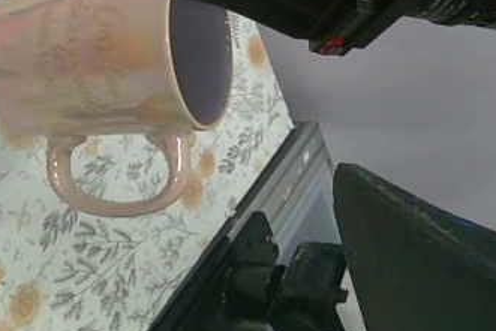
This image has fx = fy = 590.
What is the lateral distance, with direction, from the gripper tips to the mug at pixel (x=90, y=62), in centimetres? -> Left: 3.4 centimetres.
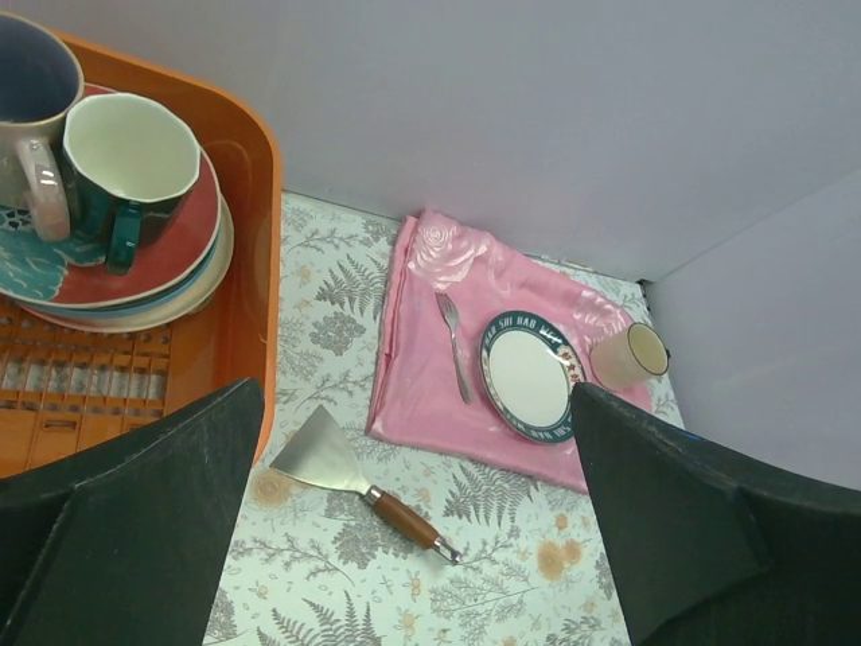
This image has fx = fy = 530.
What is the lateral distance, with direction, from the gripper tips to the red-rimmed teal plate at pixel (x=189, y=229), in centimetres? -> Left: 20.1 centimetres.
